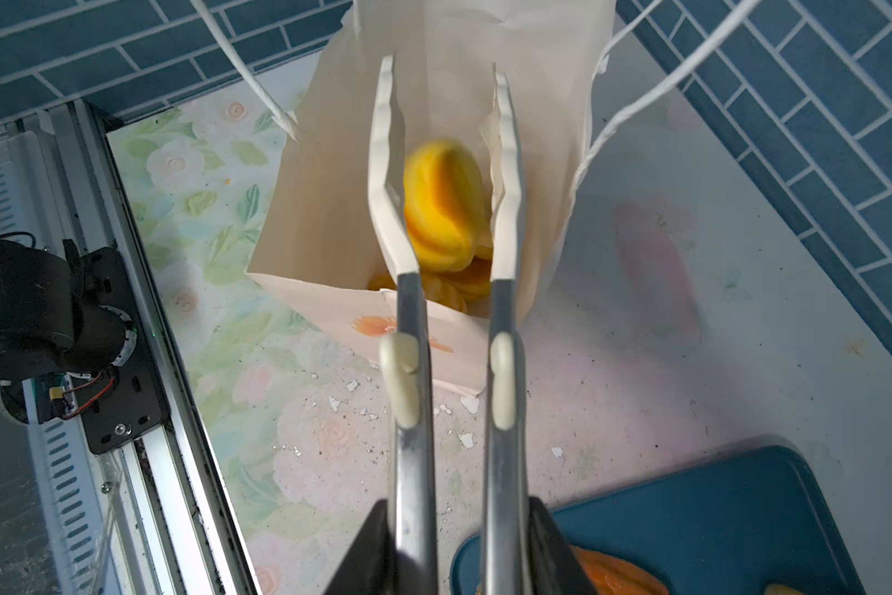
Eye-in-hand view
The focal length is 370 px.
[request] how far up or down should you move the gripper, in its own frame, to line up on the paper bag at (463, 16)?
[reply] The up/down offset of the paper bag at (463, 16) from the tool axis, in the gripper frame, is 0.134 metres up.
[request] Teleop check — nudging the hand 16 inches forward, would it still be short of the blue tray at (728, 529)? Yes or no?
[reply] No.
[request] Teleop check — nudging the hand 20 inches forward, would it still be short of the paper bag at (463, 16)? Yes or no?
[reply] No.
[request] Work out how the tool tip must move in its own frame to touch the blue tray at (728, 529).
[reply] It's 0.275 metres right, 0.263 metres down and 0.171 metres forward.
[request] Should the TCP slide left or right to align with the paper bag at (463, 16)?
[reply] I'm going with right.
